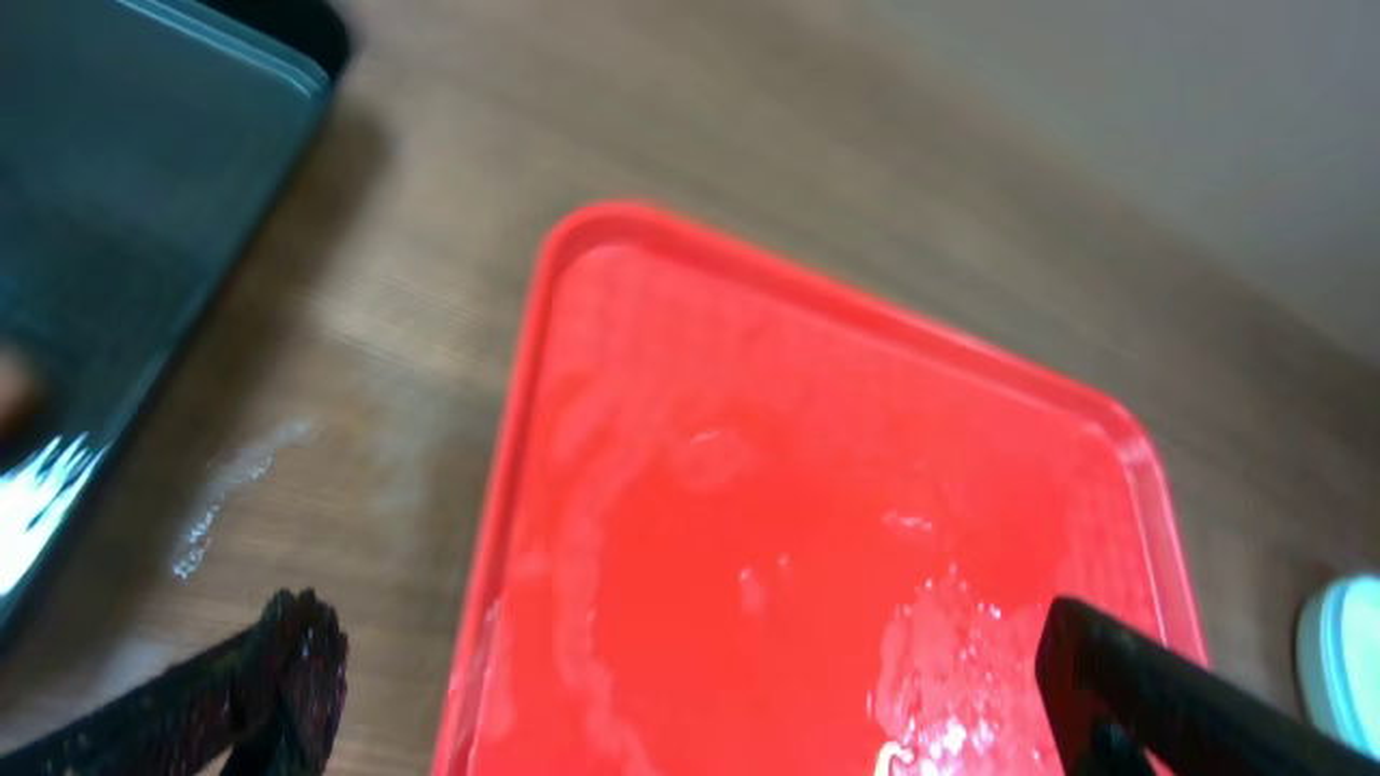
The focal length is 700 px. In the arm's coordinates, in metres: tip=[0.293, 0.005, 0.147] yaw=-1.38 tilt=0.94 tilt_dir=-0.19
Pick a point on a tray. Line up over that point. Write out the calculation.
Tray: at (807, 492)
Where the gripper would land: (467, 655)
Offset right in the picture ≈ 0.142 m
Offset up in the picture ≈ 0.072 m
Picture right, in the arm's axes = (cos(yaw), sin(yaw)) = (cos(-1.38), sin(-1.38)) = (0.190, -0.982)
Picture up, in the arm's axes = (-sin(yaw), cos(yaw)) = (0.982, 0.190)
Move = offset right * picture right + offset up * picture up = 0.142 * (0.190, -0.982) + 0.072 * (0.982, 0.190) = (0.098, -0.126) m
New position = tip + move = (0.293, 0.005) + (0.098, -0.126) = (0.391, -0.121) m
Distance to move = sqrt(0.098^2 + (-0.126)^2) = 0.160 m
Lined up before moving (within 0.02 m)? 0.160 >= 0.02, so no
